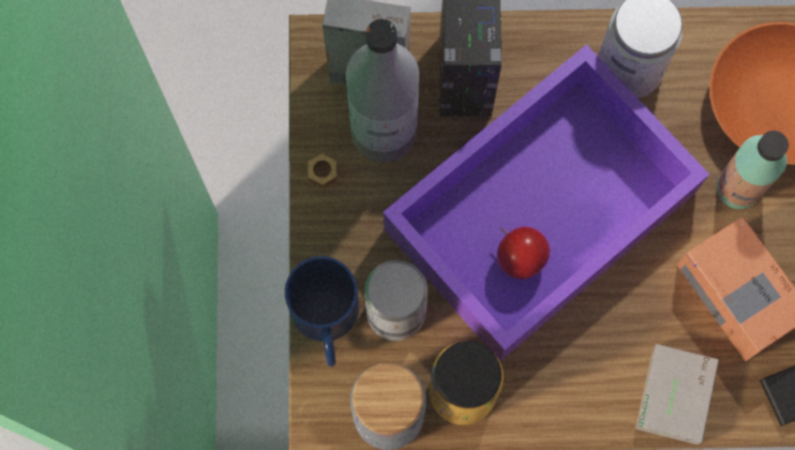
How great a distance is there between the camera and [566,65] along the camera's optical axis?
1.64 metres

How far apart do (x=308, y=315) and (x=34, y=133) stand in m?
0.46

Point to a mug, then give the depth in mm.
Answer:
(322, 301), 1647 mm

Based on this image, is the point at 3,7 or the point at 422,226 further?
the point at 422,226

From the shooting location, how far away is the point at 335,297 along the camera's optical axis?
1.65m

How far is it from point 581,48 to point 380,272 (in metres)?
0.40

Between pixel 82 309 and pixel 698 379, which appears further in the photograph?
pixel 698 379

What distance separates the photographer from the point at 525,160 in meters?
1.69

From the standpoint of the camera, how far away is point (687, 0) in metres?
2.75

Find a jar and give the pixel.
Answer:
(388, 405)

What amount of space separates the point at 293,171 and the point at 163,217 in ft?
1.25

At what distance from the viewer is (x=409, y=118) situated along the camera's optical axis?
1.58 metres

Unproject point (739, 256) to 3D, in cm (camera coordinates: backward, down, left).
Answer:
(-159.9, 3.4, -37.2)

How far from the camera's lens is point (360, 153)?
1.70m

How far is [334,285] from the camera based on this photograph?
5.418 ft

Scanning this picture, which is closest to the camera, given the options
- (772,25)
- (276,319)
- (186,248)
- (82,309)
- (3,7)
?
(3,7)

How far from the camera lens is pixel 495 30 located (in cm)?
155.2

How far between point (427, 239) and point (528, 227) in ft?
0.39

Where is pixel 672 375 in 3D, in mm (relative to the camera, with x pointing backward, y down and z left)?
(-1605, 165, -301)
